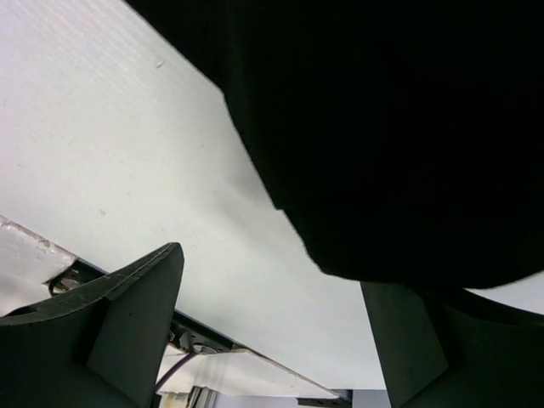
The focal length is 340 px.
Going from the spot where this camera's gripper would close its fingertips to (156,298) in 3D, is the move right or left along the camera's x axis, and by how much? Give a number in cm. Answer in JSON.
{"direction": "left", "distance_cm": 3.9}

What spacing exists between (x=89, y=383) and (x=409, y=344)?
8.1 centimetres

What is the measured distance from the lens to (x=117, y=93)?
0.141m

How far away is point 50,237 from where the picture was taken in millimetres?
268

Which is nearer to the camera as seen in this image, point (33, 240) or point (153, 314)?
point (153, 314)

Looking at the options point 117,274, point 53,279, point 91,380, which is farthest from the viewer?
point 53,279

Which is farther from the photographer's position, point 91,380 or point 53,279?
point 53,279

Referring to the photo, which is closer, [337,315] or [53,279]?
[337,315]

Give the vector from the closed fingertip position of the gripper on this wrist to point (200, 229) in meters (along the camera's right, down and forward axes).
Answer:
(-0.043, -0.004, 0.061)

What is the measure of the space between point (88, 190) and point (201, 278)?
0.354 feet

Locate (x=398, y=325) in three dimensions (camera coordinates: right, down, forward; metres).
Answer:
(0.039, 0.037, 0.100)

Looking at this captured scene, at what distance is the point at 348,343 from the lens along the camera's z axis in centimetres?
30.7

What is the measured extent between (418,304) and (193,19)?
10.8 centimetres

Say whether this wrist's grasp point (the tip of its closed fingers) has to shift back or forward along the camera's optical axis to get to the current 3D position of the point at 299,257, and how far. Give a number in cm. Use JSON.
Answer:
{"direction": "forward", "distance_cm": 6.2}

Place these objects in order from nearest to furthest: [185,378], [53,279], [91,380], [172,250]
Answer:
[91,380]
[172,250]
[53,279]
[185,378]

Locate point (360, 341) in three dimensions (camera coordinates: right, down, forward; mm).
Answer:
(82, 123, 296)

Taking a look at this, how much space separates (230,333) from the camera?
35.8 centimetres

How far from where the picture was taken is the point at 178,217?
8.06 inches

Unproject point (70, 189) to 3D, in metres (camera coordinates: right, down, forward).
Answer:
(-0.123, -0.008, 0.207)

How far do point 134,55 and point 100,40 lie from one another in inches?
0.52

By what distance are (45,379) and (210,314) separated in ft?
0.905

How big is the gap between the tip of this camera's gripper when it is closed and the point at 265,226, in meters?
0.044

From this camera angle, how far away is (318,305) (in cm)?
25.8

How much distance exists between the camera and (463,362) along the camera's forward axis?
66 millimetres

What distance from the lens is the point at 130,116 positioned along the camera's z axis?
0.150 m

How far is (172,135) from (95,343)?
3.93 inches

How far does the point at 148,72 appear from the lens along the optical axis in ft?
0.427
